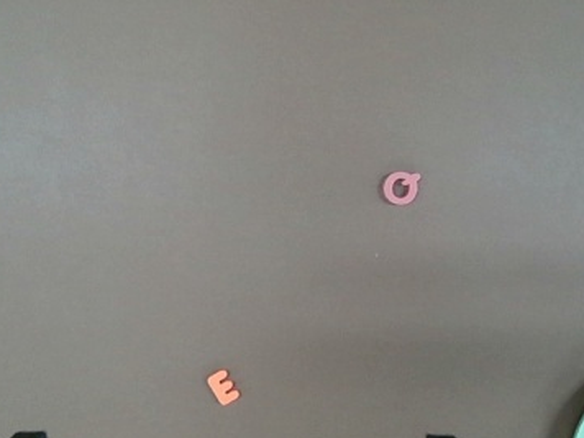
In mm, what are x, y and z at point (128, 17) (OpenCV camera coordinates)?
(-157, -193, 608)

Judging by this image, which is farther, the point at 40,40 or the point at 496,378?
the point at 496,378

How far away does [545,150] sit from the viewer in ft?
2.11

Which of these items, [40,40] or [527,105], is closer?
[40,40]

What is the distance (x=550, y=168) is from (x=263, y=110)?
294 mm

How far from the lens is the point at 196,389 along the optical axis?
0.62 meters

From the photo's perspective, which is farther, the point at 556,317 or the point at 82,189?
the point at 556,317

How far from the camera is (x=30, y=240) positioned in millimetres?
606

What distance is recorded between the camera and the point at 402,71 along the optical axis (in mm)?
630

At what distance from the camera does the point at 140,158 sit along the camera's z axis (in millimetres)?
612

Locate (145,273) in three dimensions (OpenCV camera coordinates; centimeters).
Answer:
(-14.3, 5.3, 61.6)

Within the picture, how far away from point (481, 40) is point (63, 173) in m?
0.43

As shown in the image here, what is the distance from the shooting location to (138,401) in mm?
619

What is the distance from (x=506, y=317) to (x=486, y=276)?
0.153 ft

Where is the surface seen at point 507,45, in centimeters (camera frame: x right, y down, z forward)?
(21.4, -17.3, 63.8)

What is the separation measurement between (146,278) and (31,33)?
0.26m

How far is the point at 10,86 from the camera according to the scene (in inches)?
23.66

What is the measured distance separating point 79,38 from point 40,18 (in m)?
0.04

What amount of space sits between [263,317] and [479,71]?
0.33 meters

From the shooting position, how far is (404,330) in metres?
0.64

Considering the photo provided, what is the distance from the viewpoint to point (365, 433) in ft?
2.09
